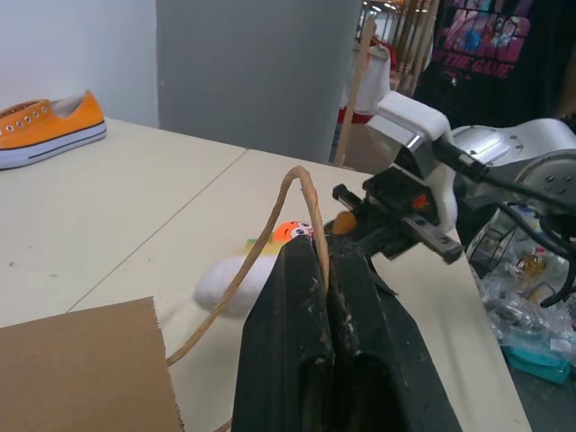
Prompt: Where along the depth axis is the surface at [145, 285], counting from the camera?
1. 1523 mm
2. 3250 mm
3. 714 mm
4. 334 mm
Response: 4

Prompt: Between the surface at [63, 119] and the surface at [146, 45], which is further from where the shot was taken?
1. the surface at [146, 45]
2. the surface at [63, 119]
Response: 1

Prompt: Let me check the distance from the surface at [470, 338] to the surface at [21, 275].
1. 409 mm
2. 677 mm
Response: 1

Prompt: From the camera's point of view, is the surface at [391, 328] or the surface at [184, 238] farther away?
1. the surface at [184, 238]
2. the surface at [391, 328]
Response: 1

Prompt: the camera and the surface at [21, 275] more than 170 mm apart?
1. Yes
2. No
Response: 1

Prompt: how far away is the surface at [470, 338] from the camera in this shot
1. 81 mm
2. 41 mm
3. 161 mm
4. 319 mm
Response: 4

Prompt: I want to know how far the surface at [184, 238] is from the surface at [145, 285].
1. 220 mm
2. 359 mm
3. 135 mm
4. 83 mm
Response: 4

